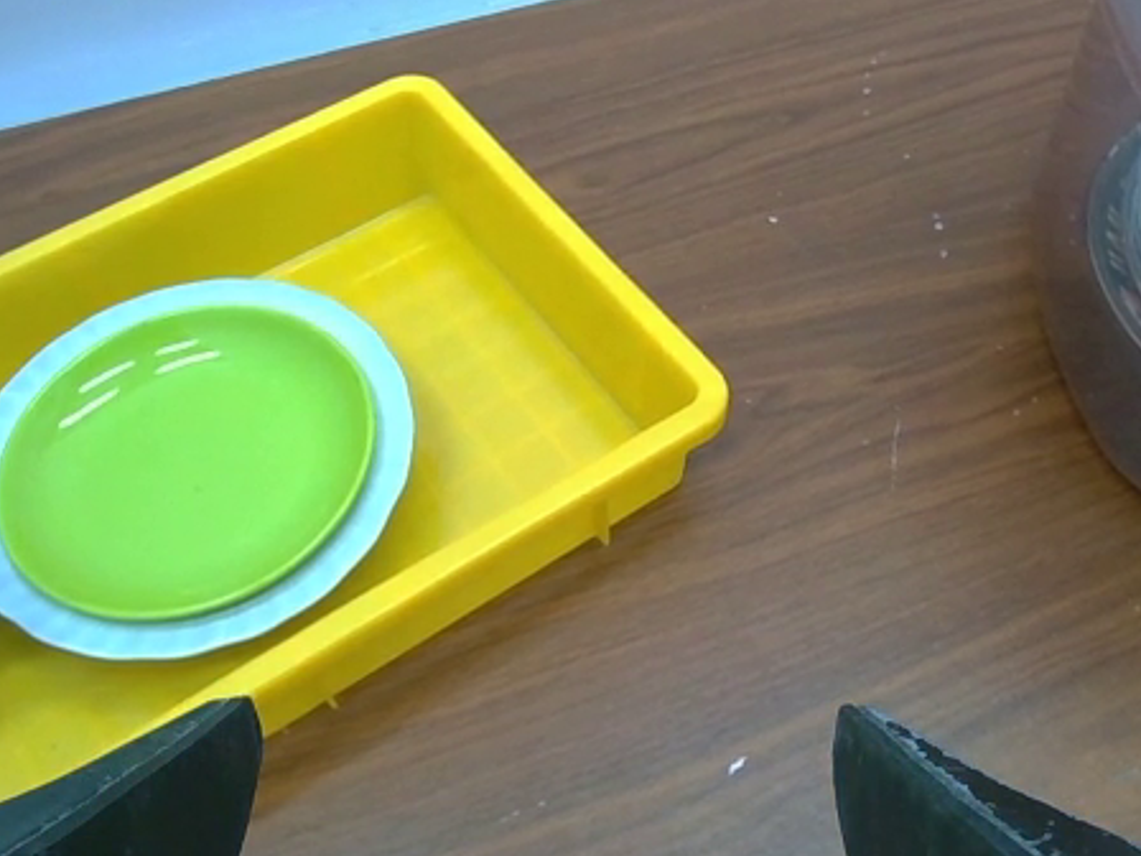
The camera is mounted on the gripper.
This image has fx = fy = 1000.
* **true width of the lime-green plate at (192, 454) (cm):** 14.8
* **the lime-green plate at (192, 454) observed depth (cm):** 40.2
